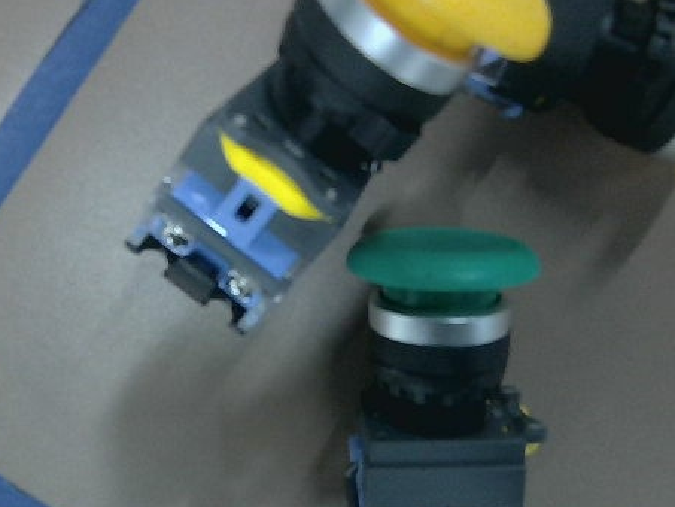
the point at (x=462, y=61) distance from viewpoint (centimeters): 10.2
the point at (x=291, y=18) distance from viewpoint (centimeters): 10.6
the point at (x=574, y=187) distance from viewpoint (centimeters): 16.1
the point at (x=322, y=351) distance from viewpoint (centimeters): 16.4
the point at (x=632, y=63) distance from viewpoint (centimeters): 13.0
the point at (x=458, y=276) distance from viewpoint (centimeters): 12.5
